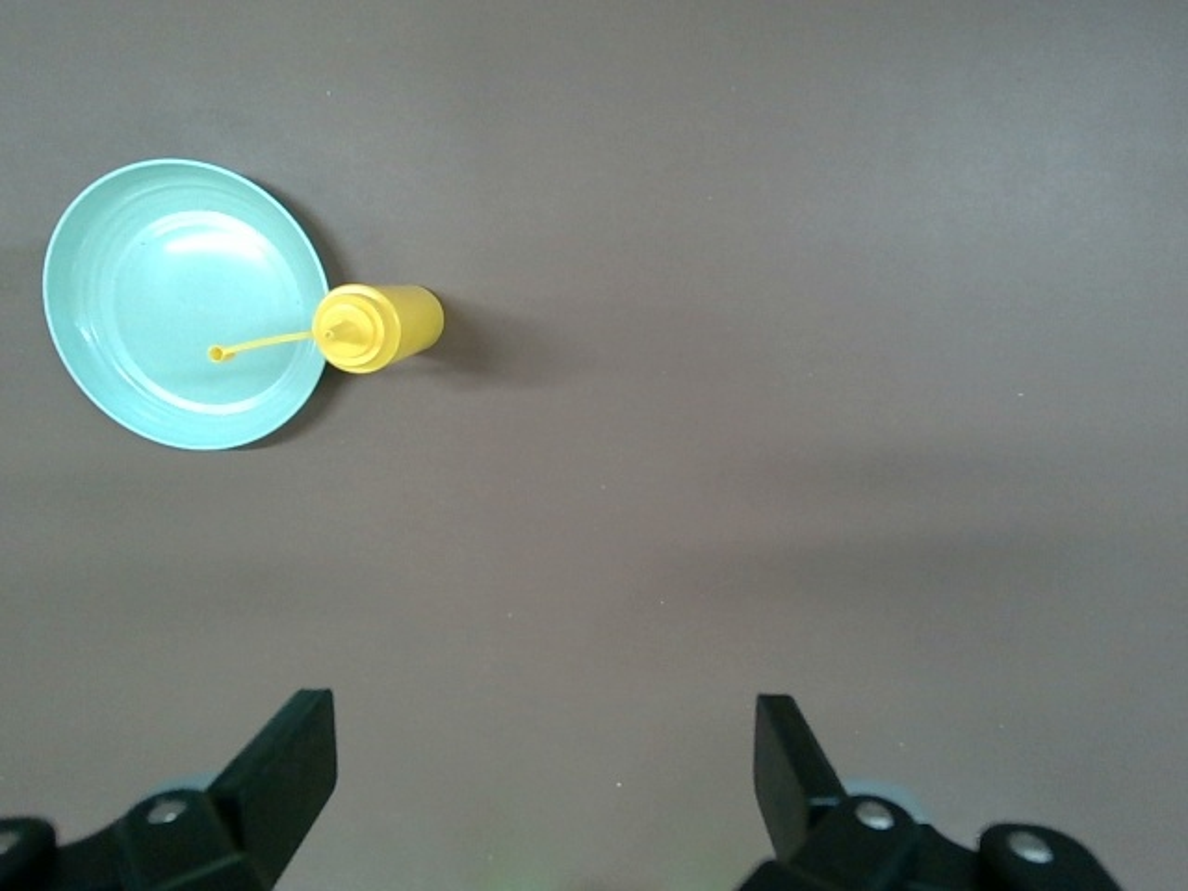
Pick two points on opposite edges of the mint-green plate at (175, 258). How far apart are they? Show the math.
Physical size ≈ 19.9 cm
Edge pixels: (185, 160), (185, 448)
Size in pixels = 448 - 160 = 288 px
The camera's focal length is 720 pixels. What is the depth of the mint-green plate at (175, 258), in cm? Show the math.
Distance from the camera = focal length × physical size / size in pixels = 720 × 19.9 / 288 = 49.7 cm
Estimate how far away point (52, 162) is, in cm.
49.8
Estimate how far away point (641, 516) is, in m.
0.56
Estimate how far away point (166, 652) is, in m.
0.58
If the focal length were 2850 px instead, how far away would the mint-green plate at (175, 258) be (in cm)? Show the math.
Distance from the camera = focal length × physical size / size in pixels = 2850 × 19.9 / 288 = 196.9 cm
